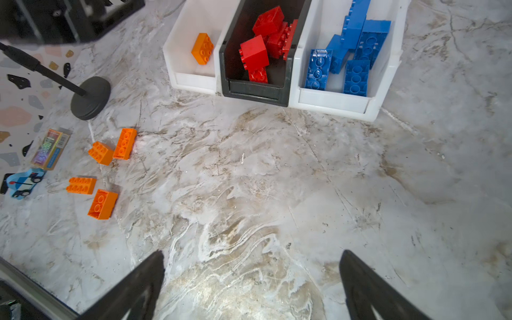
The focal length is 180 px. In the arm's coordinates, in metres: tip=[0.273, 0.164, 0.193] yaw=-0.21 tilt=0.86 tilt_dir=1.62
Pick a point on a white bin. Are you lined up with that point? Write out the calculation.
White bin: at (328, 12)
Going straight down, the gripper lands at: (287, 240)
Gap right in the picture: about 0.099 m
Gap up in the picture: about 0.331 m
Picture right, in the arm's axes = (cos(yaw), sin(yaw)) = (cos(-0.21), sin(-0.21)) = (0.978, -0.208)
Picture up, in the arm's axes = (-sin(yaw), cos(yaw)) = (0.208, 0.978)
Move = gap right * picture right + gap up * picture up = 0.099 * (0.978, -0.208) + 0.331 * (0.208, 0.978) = (0.166, 0.303) m
Goal = tip + move = (0.273, 0.164) + (0.166, 0.303) = (0.439, 0.467) m
Distance to move = sqrt(0.166^2 + 0.303^2) = 0.345 m
Lined up (within 0.02 m)? 0.345 >= 0.02, so no
